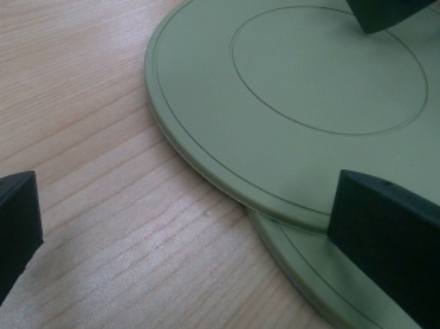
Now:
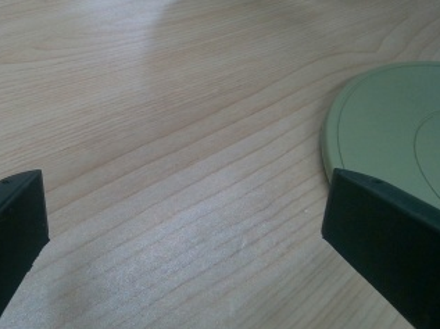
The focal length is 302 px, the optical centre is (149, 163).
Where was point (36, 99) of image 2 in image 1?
out of view
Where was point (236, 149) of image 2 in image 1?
[135, 144]
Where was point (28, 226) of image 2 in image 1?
on the gripper
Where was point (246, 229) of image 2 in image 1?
[137, 242]
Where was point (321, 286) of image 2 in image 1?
[220, 305]
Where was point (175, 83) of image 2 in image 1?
[71, 71]
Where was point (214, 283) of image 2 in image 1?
[92, 315]
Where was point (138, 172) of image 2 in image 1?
hidden
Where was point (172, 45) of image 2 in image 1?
[74, 25]
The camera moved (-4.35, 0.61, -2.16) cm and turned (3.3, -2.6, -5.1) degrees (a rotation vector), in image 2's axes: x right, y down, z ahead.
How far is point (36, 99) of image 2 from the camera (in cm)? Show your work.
In image 1: out of view, so can't triangulate
Depth ≈ 16.6 cm
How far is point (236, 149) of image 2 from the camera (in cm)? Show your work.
In image 1: (135, 144)
Lens distortion: small
With the camera's turn undone = (135, 144) rotated by (-3.3, 2.6, 5.1) degrees = (150, 161)
Parallax in x = 150 − 236 = -86 px
Pixels from centre = 150 − 149 = 1 px
Depth = (focal length × move right − pixels from centre × move ahead) / parallax = (302 × (-4.35) − 1 × (-2.16)) / (-86) = (-1313.7 − (-2.16)) / (-86) = -1311.54 / (-86) = 15.3 cm
